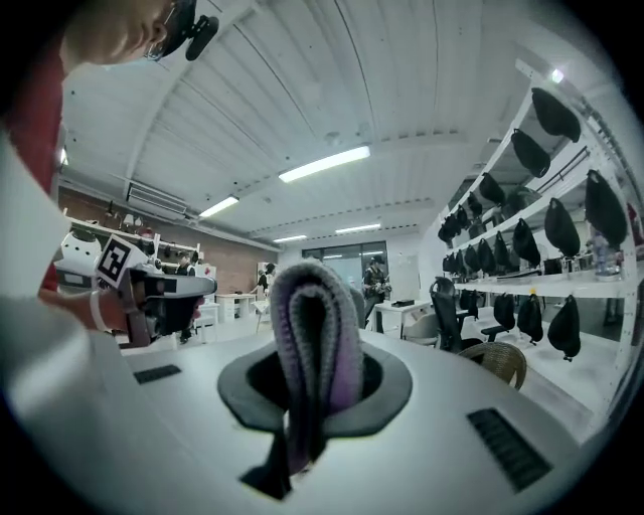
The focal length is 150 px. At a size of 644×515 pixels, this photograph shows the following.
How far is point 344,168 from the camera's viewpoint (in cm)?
228.3

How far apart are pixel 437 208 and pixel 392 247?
2.011 m

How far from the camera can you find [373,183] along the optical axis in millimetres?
2649

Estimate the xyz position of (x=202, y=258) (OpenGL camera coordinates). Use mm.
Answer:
(-3077, -159, -3374)

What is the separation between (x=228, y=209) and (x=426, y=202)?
15.867ft

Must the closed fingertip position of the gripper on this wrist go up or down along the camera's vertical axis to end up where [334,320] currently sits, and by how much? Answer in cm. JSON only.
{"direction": "up", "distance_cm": 2.1}

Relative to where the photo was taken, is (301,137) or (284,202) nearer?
(301,137)

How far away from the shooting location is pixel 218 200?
2.956 meters

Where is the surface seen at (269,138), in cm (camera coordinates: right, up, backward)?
(-66.7, 147.7, -164.0)

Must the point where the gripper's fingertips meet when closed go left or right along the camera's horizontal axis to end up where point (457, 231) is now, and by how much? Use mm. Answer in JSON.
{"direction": "right", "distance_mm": 1521}

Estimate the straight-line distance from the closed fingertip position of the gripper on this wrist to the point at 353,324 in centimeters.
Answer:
4.9

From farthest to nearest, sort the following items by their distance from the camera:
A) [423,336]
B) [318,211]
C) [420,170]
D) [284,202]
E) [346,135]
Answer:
1. [318,211]
2. [284,202]
3. [420,170]
4. [346,135]
5. [423,336]

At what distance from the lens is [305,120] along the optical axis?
1.421 m

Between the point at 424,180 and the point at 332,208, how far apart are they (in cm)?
213.2

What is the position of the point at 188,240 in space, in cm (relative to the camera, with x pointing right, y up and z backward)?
(-355.7, 29.8, -332.2)

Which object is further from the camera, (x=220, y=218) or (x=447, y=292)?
(x=220, y=218)

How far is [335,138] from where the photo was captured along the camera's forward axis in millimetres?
1306

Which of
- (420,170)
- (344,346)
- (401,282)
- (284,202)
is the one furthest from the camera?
(401,282)

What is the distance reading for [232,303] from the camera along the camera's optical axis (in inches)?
159.09

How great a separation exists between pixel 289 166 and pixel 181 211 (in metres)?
2.732

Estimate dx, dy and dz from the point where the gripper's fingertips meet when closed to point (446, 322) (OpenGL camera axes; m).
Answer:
(1.072, -0.545, -0.891)

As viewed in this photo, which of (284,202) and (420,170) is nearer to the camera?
(420,170)

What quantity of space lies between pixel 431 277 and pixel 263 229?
555.8 centimetres

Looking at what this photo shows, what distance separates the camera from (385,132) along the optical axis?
1.538 m

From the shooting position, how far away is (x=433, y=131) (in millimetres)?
1374

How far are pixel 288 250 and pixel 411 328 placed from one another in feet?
17.364

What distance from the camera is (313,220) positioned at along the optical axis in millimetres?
4271
